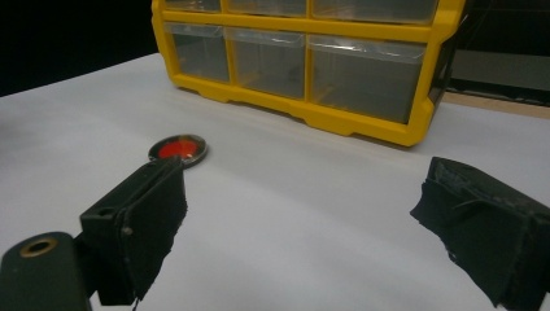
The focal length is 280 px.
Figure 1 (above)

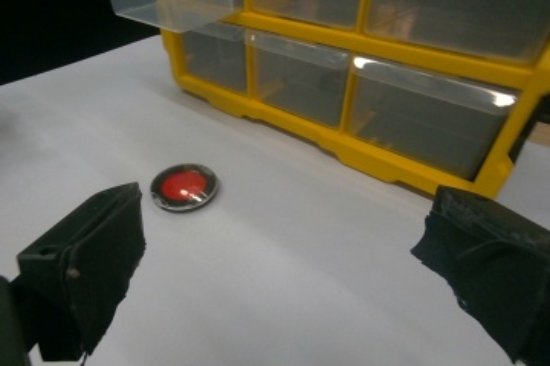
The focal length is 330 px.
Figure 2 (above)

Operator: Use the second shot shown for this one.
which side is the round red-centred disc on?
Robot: left
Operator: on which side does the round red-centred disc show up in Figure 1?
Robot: left
